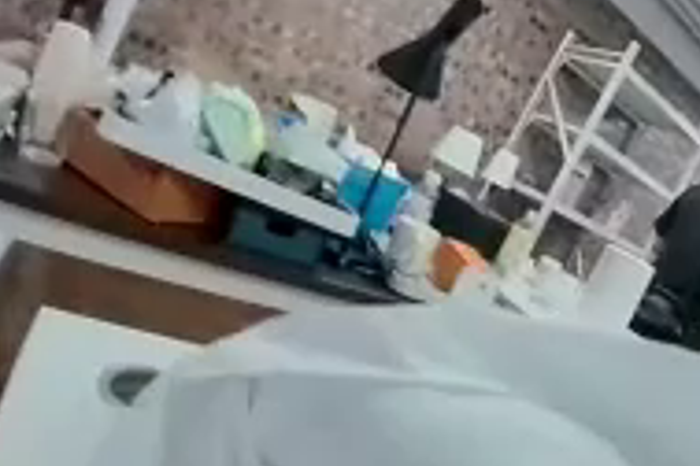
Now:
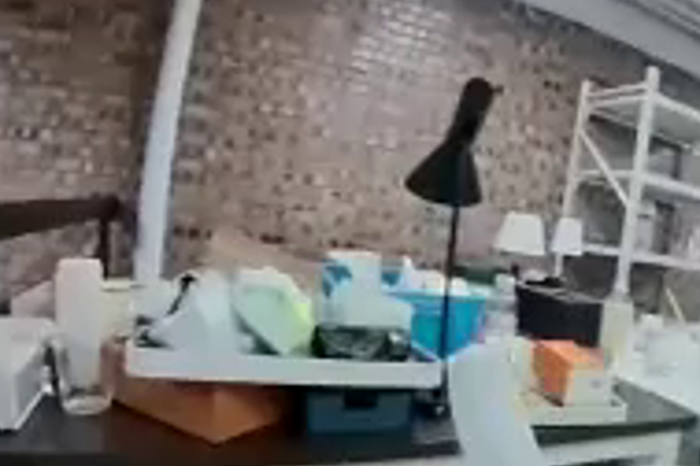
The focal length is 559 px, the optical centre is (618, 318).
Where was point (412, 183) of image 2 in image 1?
[382, 63]
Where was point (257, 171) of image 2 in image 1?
[230, 4]
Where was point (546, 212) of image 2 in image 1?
[489, 138]
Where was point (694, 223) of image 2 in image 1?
[622, 198]
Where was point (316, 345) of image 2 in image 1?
[259, 167]
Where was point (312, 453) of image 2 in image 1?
[224, 256]
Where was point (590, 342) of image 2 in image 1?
[490, 254]
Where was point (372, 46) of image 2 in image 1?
out of view
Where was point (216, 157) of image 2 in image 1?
out of view
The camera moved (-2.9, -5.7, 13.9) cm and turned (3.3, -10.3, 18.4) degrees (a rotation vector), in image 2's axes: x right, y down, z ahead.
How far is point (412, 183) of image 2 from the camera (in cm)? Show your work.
Same point in image 1: (382, 63)
Lens distortion: too large to triangulate
Depth ≈ 89.6 cm
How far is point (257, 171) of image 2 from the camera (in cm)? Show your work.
Same point in image 1: (230, 4)
Lens distortion: too large to triangulate
Depth ≈ 231.9 cm
